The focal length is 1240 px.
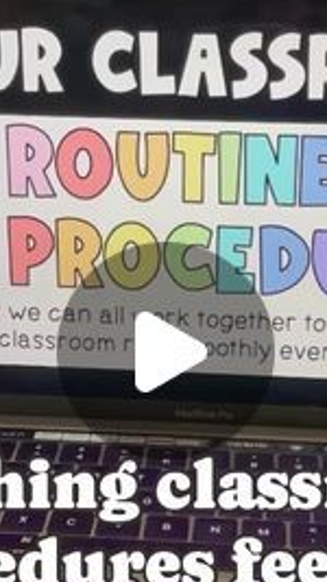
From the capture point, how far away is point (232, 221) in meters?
0.74

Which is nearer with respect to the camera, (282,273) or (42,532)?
(42,532)

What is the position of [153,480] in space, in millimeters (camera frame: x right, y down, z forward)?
(-5, 105, 684)

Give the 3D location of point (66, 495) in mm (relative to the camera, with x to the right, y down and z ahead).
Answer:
(-53, 111, 669)

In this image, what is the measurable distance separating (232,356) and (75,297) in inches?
4.0

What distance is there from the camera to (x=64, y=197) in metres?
0.74

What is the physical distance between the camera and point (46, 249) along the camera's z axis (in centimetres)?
75

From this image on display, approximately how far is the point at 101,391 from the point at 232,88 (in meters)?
0.20

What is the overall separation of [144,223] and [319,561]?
0.78 ft

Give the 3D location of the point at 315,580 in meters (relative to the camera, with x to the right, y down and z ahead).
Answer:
(0.07, 0.14, 0.60)

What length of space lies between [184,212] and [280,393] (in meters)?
0.12

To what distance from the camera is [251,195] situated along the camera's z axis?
74cm

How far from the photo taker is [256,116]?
0.73 metres

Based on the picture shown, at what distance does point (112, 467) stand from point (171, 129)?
0.20 meters

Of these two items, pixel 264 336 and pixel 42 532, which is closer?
pixel 42 532

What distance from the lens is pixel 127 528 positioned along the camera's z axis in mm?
640

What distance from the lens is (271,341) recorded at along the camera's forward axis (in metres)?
0.75

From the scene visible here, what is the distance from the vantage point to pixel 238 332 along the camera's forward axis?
0.75 meters

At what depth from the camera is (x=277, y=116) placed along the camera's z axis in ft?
2.40

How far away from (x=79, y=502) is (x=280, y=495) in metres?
0.11

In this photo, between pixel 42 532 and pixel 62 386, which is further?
pixel 62 386
